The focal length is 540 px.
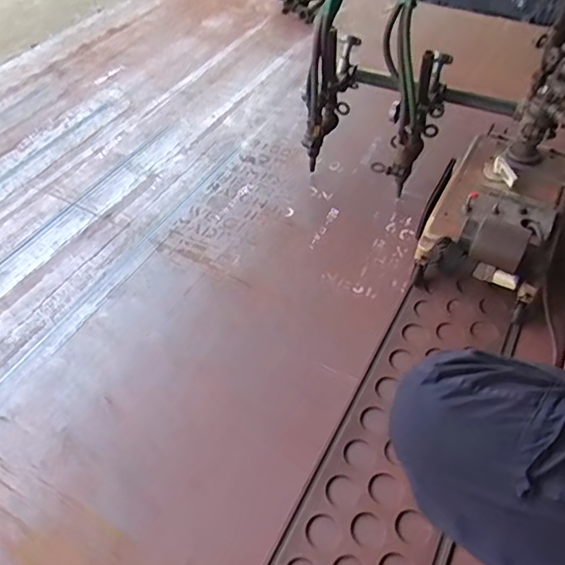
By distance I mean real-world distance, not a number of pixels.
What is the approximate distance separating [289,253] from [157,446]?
43.8 cm

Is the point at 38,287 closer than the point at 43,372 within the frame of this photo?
No

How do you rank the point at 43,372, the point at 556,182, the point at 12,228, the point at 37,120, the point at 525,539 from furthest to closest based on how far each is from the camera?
the point at 37,120, the point at 12,228, the point at 556,182, the point at 43,372, the point at 525,539

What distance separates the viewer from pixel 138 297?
97.1 centimetres

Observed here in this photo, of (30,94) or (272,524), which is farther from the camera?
(30,94)

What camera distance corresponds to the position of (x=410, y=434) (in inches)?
19.37

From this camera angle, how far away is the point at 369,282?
3.206ft

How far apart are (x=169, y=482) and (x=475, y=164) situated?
0.833 metres

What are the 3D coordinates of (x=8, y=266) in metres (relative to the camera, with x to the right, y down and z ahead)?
(-0.521, -0.031, 1.024)

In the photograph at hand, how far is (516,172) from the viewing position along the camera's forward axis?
0.983 m

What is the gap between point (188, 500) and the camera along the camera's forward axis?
0.725m

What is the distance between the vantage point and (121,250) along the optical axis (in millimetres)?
1054

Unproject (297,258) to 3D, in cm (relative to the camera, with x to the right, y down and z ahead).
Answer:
(2.9, -4.7, 103.3)

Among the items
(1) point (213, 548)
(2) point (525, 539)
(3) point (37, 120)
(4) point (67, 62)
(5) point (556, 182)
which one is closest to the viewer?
(2) point (525, 539)

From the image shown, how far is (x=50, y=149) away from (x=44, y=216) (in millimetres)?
258

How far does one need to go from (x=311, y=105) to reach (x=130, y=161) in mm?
443

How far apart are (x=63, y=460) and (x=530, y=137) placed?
37.12 inches

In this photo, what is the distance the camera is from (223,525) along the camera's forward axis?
0.702 m

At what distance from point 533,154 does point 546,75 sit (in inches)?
5.92

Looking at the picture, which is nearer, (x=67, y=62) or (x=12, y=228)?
(x=12, y=228)

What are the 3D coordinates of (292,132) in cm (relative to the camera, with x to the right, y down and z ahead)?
(2.6, -37.2, 134.0)

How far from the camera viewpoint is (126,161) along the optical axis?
4.133 feet

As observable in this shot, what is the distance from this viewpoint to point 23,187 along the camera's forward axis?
1.200 meters
